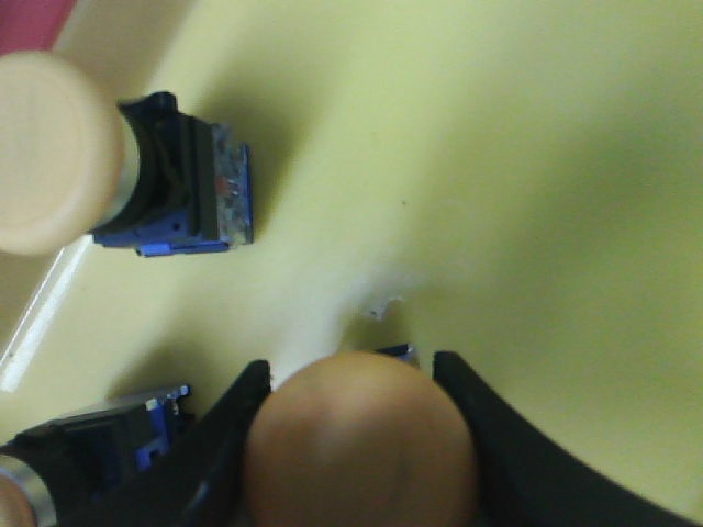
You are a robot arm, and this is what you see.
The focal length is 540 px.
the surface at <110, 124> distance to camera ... 9.9 cm.
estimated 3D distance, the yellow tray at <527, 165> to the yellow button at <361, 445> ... 10.3 cm.
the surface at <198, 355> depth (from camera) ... 17.1 cm.
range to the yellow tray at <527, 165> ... 15.4 cm.
